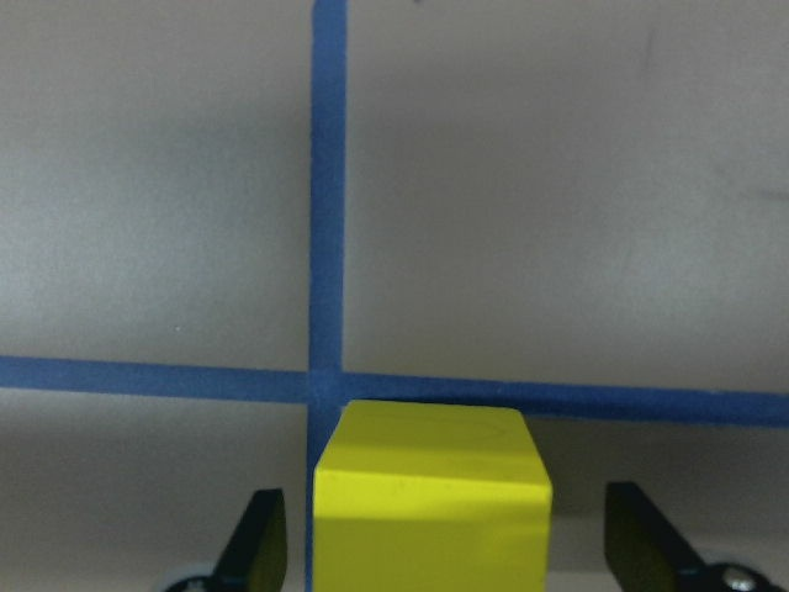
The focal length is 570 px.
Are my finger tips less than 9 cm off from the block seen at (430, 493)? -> Yes
